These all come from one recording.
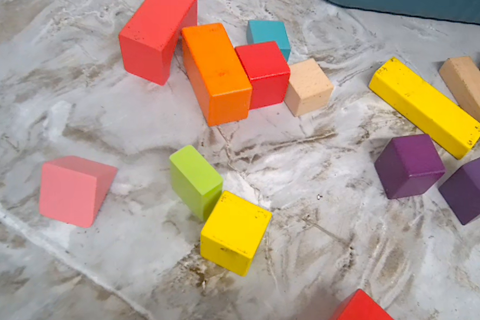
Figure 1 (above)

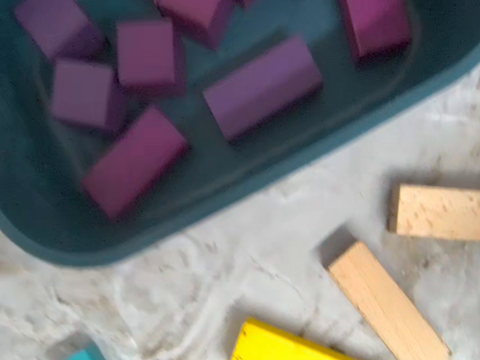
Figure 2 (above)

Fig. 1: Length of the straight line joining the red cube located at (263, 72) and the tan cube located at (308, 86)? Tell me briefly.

My estimate is 1.4 inches.

